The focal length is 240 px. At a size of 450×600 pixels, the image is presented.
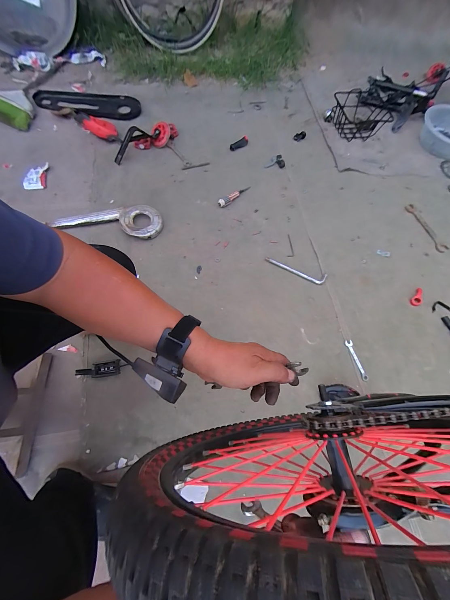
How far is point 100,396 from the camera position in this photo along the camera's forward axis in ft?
2.299

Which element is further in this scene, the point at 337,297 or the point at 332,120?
the point at 332,120

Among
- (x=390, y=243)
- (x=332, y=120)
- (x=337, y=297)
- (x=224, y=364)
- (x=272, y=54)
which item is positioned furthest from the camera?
(x=272, y=54)

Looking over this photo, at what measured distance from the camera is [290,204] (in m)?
1.038

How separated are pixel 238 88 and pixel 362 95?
0.636 meters

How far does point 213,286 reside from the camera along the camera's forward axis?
0.886 m

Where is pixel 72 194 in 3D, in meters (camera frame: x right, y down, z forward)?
(-0.654, -0.451, 1.010)

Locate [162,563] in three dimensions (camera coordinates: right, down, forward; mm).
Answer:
(-31, 130, 116)

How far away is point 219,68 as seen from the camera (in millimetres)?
1244

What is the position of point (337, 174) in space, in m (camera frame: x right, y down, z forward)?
(0.528, -0.591, 1.110)

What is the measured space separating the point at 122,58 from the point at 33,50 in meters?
0.455

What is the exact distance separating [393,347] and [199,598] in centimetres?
99.4

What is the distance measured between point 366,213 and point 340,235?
0.604 feet

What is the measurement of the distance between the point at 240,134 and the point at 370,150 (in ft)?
2.135

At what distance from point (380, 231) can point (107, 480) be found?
52.00 inches

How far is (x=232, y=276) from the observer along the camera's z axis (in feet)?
2.967

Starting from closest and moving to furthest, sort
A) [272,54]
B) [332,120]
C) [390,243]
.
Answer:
1. [390,243]
2. [332,120]
3. [272,54]

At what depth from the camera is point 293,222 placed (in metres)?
1.009

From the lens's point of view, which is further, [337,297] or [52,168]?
[52,168]

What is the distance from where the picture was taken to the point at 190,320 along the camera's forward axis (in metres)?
0.315

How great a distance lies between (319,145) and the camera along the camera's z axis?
116.6 cm

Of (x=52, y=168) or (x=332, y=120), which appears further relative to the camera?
(x=332, y=120)

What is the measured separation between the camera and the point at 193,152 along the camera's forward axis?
1.115m
